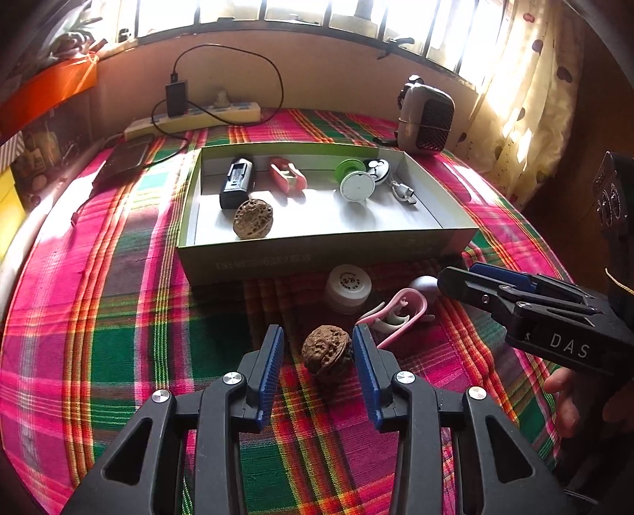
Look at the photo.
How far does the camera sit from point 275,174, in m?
Around 0.221 m.
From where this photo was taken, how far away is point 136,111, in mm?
Around 343 mm.
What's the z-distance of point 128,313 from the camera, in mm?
Around 124 mm.
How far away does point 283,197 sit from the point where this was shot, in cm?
Around 22.0 cm.
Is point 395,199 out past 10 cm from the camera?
Yes.
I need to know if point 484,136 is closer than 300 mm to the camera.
No.
